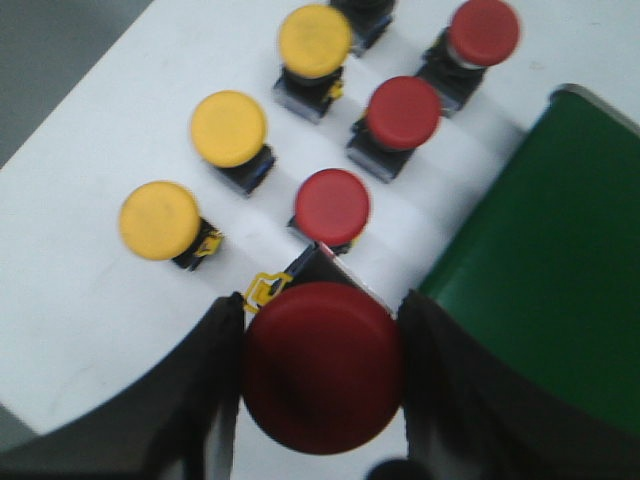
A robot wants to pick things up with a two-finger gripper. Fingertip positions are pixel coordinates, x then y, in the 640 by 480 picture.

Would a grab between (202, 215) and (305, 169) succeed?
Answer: No

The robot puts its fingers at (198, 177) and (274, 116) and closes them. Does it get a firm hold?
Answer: Yes

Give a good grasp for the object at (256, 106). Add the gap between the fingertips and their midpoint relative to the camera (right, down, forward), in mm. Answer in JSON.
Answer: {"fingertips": [[182, 165], [287, 125]], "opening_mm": 61, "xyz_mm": [-47, -40, 272]}

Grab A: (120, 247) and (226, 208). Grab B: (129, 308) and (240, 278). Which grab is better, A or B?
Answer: A

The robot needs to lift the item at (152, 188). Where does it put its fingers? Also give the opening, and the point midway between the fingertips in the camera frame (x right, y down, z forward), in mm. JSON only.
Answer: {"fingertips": [[164, 172], [179, 286]], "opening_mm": 62, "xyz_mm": [-80, 6, 264]}

